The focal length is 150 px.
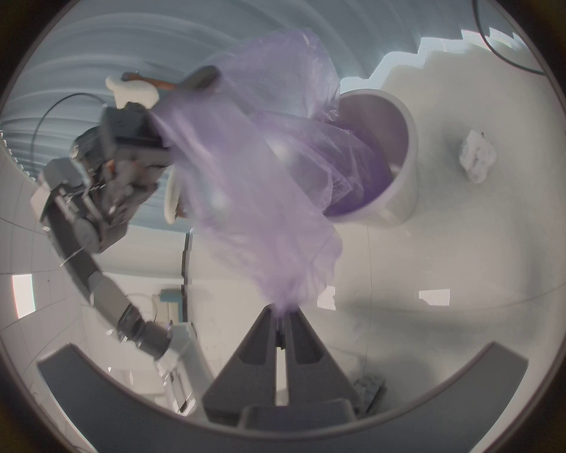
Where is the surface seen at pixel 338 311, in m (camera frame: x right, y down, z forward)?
(0.156, 0.234, 0.378)

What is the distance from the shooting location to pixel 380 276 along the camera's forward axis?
12.39 inches

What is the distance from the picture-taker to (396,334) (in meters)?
0.245

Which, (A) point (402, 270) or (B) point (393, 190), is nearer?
(B) point (393, 190)

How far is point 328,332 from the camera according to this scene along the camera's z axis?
38.3 centimetres

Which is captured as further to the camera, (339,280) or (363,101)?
(339,280)

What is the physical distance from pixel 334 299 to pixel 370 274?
0.424 ft

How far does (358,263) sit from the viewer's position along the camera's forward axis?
36.7 cm

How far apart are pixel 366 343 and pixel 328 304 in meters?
0.152

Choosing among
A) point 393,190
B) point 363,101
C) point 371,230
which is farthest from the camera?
point 371,230

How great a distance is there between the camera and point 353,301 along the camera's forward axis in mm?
353

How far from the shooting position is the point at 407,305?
0.814 feet

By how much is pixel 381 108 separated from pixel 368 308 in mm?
418

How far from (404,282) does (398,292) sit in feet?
0.085

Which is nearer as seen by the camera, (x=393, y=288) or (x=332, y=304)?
(x=393, y=288)

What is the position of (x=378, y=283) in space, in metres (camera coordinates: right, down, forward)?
(0.231, 0.135, 0.315)

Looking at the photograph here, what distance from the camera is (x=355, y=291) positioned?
1.171ft

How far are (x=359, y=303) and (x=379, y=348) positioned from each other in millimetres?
124

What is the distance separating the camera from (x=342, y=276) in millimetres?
394

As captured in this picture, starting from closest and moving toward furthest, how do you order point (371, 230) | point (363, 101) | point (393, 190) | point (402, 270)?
point (393, 190) → point (363, 101) → point (402, 270) → point (371, 230)

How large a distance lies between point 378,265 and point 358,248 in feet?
0.224

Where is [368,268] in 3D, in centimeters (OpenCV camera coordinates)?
(21.5, 10.2, 34.4)

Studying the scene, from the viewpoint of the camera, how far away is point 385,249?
31.9 cm
